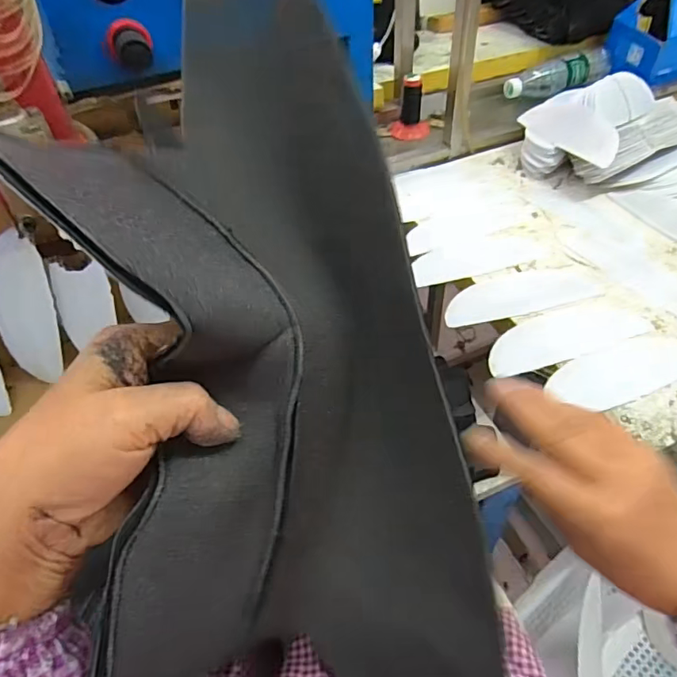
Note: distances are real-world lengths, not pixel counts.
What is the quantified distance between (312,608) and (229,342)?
16.4 cm

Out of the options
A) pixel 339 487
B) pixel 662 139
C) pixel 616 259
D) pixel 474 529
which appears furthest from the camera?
pixel 662 139

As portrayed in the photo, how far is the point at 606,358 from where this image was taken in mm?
549

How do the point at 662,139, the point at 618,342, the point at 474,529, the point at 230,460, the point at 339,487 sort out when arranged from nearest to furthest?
the point at 230,460 → the point at 474,529 → the point at 339,487 → the point at 618,342 → the point at 662,139

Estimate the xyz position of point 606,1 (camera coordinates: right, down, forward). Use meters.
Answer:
(0.544, -0.684, 1.036)

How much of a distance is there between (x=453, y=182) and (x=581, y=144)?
18.5 centimetres

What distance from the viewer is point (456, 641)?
260 mm

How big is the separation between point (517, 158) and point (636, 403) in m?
0.488

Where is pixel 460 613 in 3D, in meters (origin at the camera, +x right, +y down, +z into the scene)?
(0.062, 0.138, 0.257)

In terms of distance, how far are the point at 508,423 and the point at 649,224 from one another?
0.550 metres

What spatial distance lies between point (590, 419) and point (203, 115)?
0.939ft

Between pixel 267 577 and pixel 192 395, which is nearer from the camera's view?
pixel 192 395

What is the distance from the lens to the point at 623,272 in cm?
64.6

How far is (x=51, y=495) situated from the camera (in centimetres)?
18.2

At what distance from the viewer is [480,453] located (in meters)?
0.316

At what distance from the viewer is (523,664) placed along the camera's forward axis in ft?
1.606

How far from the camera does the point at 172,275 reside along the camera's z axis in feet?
0.619

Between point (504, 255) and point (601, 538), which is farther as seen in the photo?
point (504, 255)

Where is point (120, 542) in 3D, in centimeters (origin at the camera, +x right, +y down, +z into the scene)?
(-8.5, 7.9, 19.8)

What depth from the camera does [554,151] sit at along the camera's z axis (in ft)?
2.503

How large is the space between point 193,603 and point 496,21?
1330 millimetres

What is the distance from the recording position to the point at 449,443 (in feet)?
0.845

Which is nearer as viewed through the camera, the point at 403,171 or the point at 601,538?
the point at 601,538
